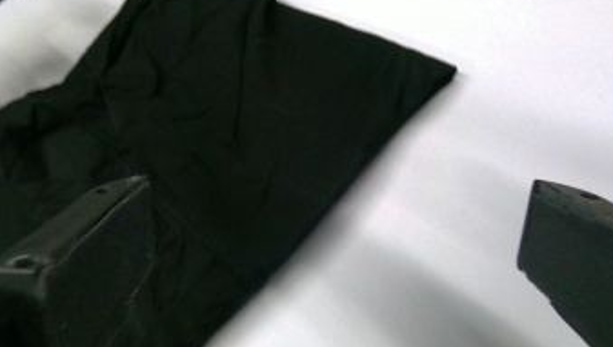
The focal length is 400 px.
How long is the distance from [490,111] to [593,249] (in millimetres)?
107

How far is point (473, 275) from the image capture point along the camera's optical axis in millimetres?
137

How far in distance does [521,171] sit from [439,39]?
8.2 centimetres

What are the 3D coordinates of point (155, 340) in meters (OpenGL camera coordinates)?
(-0.060, -0.066, -0.156)

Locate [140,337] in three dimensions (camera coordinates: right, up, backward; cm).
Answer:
(-6.7, -6.6, -15.9)

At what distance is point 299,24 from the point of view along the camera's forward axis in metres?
0.21

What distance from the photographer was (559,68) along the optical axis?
0.548 ft

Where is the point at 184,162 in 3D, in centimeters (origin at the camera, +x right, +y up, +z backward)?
(-6.0, 0.5, -19.3)

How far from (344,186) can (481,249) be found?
5.6 cm

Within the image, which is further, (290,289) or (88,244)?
(290,289)

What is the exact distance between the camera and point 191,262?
0.548 ft

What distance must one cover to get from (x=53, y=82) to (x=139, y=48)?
105mm

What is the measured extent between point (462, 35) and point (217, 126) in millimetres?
129

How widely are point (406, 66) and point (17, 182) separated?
216 mm

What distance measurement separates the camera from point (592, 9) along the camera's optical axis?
0.578 ft

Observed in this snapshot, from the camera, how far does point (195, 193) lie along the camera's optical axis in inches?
7.19

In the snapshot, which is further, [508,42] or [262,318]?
[508,42]

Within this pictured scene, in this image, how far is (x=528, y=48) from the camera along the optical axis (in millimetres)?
176

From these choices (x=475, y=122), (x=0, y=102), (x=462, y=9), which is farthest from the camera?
(x=0, y=102)

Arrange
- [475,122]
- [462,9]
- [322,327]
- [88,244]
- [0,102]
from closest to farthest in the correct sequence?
[88,244] < [322,327] < [475,122] < [462,9] < [0,102]

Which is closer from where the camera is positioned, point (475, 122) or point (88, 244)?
point (88, 244)

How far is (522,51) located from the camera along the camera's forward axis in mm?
176

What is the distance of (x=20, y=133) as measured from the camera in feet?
0.69
